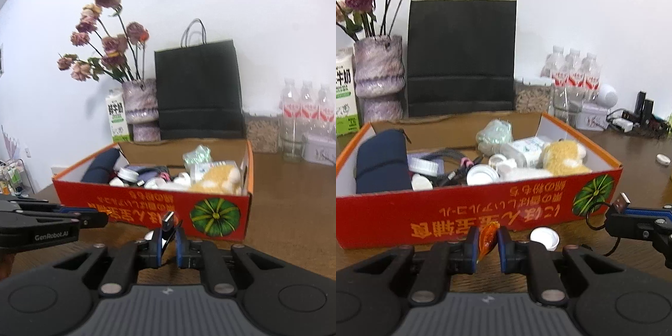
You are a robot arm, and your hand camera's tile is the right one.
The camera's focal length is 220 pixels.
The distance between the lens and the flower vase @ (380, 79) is 0.431 m.
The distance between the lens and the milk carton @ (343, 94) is 0.438 m.
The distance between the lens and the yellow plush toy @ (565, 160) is 0.266 m.
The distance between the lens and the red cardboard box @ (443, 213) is 0.191 m.
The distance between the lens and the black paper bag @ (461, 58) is 0.471 m.
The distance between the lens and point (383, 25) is 0.372 m.
